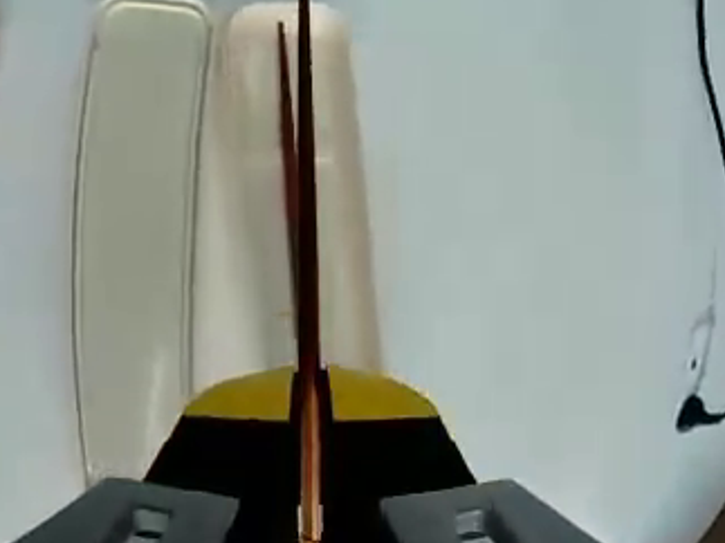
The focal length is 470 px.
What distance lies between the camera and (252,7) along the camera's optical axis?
0.597 ft

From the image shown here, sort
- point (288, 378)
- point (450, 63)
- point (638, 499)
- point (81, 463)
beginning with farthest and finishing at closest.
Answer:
point (638, 499) → point (450, 63) → point (81, 463) → point (288, 378)

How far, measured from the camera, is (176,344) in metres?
0.191

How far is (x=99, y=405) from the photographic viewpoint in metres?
0.181

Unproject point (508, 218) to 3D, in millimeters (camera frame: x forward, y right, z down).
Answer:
(248, 79, -26)

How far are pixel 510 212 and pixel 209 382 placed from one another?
17.3 centimetres

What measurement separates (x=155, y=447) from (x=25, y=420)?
0.061 m

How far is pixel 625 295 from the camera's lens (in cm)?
29.9

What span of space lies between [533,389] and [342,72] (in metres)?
0.211

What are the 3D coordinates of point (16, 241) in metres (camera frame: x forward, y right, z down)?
(0.159, -0.141, -0.005)

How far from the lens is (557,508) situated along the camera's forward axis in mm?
309

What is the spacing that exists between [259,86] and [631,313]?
0.290 meters

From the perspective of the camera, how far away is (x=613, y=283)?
0.292m

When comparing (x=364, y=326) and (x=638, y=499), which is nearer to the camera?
(x=364, y=326)

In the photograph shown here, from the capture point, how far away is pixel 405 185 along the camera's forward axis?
22.1 centimetres

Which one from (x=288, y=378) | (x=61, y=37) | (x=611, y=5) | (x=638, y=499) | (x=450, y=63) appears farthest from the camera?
(x=638, y=499)

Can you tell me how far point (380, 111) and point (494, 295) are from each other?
0.375ft

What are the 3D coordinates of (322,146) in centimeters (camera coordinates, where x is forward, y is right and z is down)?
(20.1, -1.7, -5.4)

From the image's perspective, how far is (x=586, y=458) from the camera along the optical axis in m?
0.312

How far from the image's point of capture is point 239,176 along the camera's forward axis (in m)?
0.191

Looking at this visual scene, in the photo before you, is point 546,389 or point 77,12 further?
point 546,389

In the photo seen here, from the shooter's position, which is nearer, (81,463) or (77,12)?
(77,12)

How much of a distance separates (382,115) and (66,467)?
0.225 m
